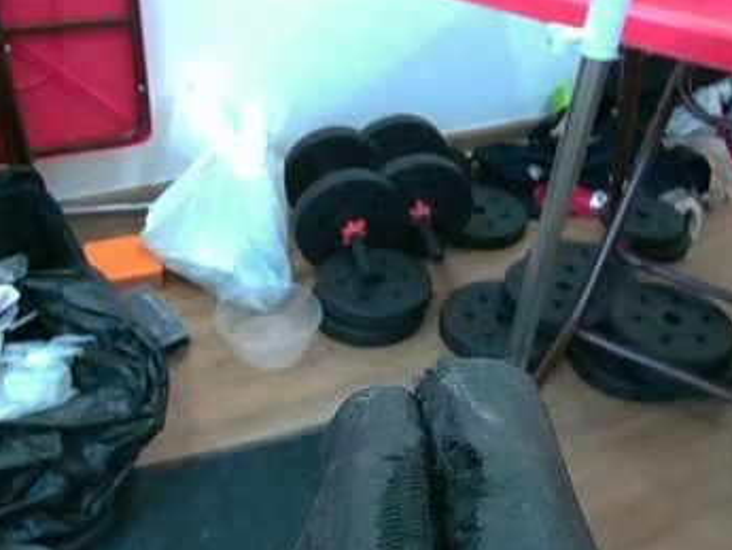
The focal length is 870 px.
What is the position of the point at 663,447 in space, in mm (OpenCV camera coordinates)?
(450, 259, 1294)

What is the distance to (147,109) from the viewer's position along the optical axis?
58.73 inches

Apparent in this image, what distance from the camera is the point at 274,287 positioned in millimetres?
1456

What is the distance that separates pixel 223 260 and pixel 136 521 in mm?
488

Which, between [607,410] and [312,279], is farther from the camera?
[312,279]

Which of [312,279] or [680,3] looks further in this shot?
[312,279]

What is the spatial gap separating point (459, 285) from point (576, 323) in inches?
13.21

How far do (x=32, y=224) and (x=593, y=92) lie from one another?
891 mm

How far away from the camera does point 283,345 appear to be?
4.499 feet

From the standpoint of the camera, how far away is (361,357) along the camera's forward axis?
1405 millimetres

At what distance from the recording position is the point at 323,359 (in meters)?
1.396

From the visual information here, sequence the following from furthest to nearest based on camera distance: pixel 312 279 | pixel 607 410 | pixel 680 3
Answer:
pixel 312 279 → pixel 607 410 → pixel 680 3

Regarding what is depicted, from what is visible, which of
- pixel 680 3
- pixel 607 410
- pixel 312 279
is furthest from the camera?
pixel 312 279

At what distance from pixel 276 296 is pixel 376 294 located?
171 millimetres

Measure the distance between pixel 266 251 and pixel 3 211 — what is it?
42.0 cm

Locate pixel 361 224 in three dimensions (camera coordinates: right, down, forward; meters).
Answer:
(-0.006, -0.090, 1.504)

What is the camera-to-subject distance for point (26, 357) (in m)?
1.086

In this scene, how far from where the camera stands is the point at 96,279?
113.0cm

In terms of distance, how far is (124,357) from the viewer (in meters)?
1.067

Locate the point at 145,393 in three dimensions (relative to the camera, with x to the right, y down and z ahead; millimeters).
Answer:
(-268, 145, 1055)

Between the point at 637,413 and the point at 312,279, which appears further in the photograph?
the point at 312,279

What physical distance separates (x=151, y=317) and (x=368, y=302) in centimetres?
35.1

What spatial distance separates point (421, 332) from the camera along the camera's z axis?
4.799 feet
